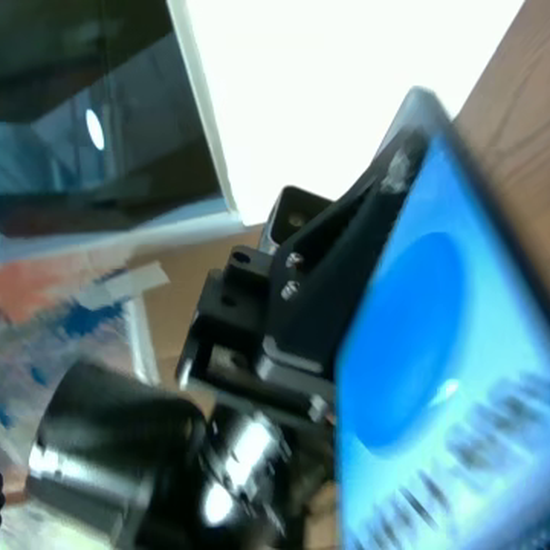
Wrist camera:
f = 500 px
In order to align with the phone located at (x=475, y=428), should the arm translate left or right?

My answer: right.

